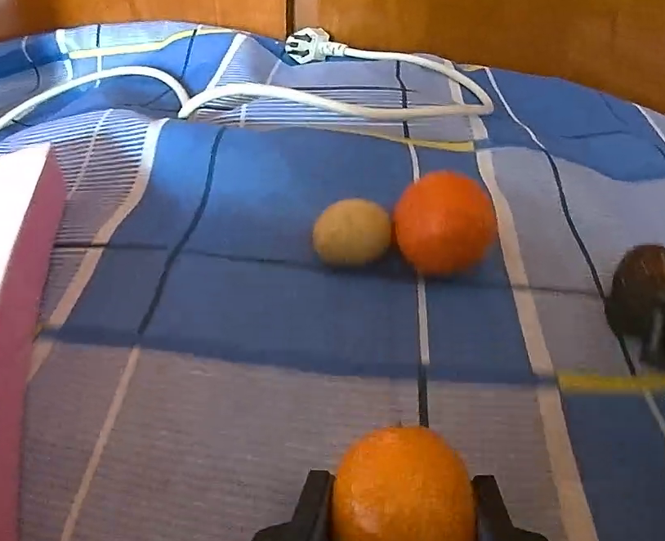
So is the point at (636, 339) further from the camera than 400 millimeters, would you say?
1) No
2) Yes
1)
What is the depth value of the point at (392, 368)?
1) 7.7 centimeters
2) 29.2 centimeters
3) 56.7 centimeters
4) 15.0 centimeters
4)
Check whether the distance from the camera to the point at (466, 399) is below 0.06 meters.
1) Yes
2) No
2)
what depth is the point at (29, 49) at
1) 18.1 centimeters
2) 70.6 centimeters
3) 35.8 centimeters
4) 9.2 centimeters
3)
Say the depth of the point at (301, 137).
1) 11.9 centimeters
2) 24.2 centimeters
2)
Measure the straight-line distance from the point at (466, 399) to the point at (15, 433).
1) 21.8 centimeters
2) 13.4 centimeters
2)
